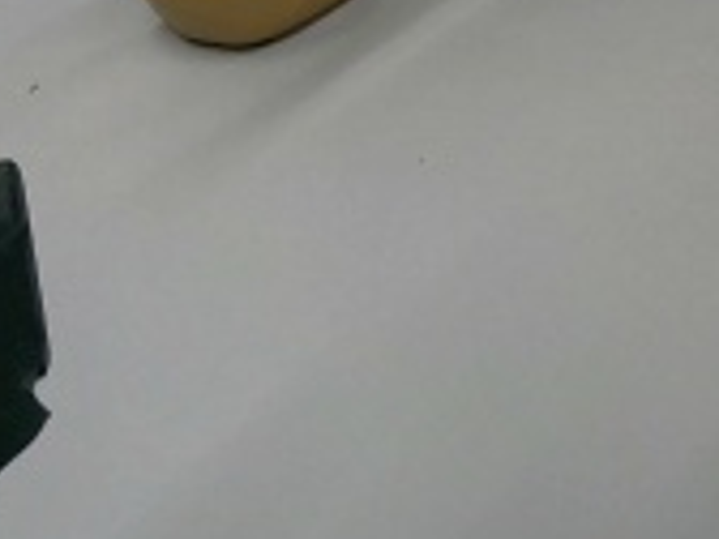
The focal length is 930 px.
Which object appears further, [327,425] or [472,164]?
[472,164]

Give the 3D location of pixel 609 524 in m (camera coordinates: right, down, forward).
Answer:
(0.043, 0.044, 0.158)

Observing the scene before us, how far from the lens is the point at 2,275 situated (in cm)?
8.8

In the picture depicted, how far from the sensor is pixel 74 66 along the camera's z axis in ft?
1.046

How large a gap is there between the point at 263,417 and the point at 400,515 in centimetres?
3.8

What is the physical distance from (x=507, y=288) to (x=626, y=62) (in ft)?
0.320

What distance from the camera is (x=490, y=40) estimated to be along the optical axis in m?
0.284

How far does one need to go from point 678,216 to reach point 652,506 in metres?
0.078

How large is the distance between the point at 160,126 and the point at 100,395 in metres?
0.105

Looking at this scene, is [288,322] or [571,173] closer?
[288,322]

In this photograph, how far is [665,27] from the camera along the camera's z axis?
27.2cm

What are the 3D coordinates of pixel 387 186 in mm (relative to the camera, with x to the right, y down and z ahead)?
(8, -21, 238)

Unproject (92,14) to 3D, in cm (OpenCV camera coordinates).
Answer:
(-9.9, -9.5, 34.8)

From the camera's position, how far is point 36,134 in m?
0.289

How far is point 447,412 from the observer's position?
0.182 metres

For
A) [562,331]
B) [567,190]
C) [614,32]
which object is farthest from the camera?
[614,32]

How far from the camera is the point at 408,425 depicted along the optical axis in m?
0.182

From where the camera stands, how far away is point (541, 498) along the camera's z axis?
164 millimetres

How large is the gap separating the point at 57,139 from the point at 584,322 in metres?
0.174

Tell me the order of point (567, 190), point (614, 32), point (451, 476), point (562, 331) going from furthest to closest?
point (614, 32)
point (567, 190)
point (562, 331)
point (451, 476)

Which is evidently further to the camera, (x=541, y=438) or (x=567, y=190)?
(x=567, y=190)

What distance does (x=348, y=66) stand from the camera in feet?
0.941

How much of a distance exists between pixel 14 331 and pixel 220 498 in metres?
0.095
